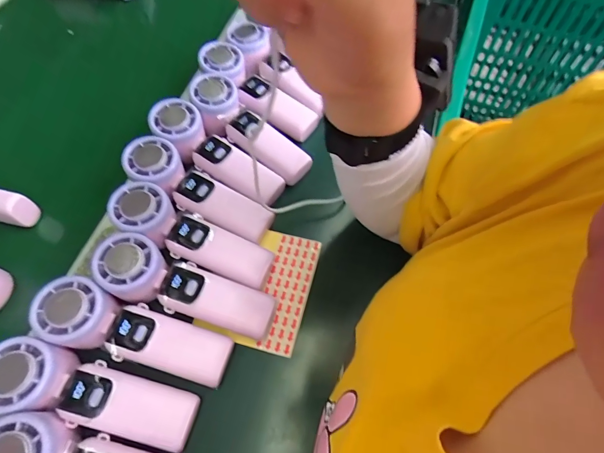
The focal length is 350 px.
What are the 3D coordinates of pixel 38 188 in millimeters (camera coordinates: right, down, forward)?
(-533, -77, 717)

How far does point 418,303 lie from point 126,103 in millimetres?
663

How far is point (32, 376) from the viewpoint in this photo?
27.5 centimetres

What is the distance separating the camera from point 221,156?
392 millimetres

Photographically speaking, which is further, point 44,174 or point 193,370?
point 44,174

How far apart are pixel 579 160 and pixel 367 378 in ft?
0.580

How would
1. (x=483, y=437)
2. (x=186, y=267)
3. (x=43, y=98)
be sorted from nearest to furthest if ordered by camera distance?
1. (x=483, y=437)
2. (x=186, y=267)
3. (x=43, y=98)

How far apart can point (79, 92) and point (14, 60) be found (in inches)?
3.99

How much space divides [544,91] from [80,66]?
873 millimetres

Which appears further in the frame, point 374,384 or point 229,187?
point 229,187

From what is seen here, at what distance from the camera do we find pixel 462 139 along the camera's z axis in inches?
10.90

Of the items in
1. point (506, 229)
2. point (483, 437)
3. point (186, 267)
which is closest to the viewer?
point (483, 437)

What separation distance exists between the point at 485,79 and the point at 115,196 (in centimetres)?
72.1

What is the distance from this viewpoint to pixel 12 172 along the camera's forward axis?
27.59 inches

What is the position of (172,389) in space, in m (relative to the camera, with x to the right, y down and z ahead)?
(-0.110, 0.139, 0.301)

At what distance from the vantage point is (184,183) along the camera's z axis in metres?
0.374

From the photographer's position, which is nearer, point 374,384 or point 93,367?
point 374,384

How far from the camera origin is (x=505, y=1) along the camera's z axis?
0.569 m

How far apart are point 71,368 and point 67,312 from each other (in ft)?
0.163

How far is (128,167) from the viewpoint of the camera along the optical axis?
36.4 centimetres

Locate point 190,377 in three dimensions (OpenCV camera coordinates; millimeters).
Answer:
(-96, 129, 303)

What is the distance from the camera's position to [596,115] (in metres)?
0.186

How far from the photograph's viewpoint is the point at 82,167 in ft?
2.384
